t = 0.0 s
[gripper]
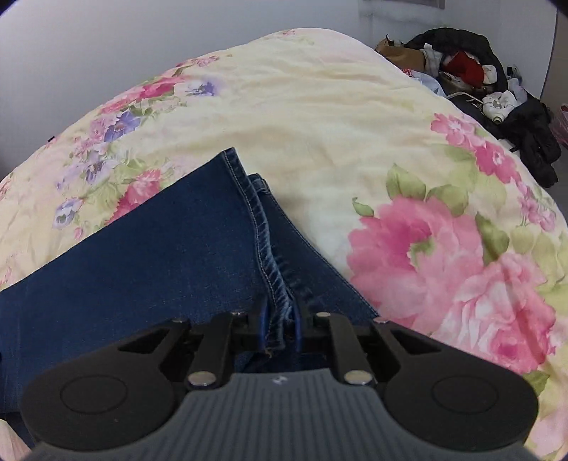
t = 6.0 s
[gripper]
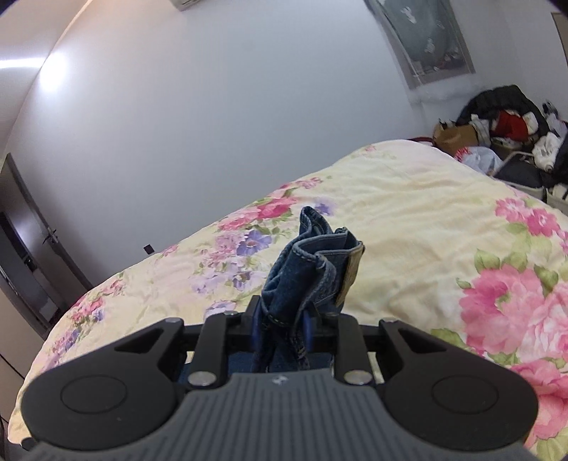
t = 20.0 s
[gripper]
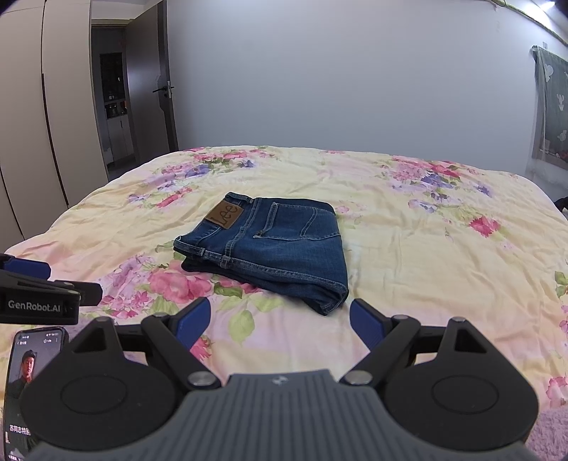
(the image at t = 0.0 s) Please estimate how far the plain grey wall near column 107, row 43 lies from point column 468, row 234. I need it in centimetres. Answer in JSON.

{"value_cm": 192.3}

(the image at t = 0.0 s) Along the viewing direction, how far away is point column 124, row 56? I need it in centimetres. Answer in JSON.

{"value_cm": 114.8}

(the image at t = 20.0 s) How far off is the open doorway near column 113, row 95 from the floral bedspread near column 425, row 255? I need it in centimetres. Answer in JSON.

{"value_cm": 514.0}

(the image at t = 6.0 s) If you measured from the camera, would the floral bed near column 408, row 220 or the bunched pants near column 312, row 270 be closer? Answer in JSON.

{"value": "bunched pants"}

